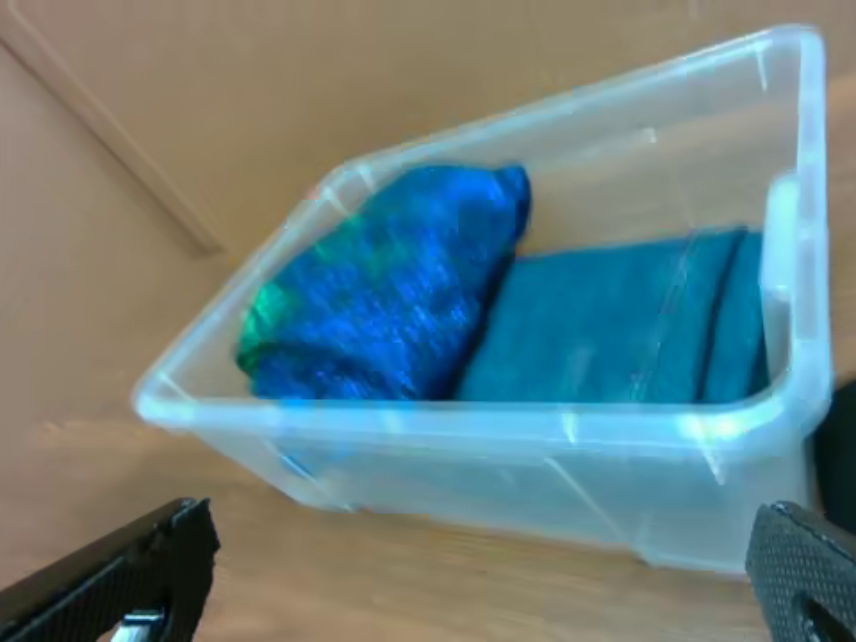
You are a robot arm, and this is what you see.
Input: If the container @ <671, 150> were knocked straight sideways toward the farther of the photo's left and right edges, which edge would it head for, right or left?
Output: left
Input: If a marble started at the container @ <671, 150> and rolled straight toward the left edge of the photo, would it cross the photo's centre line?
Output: yes
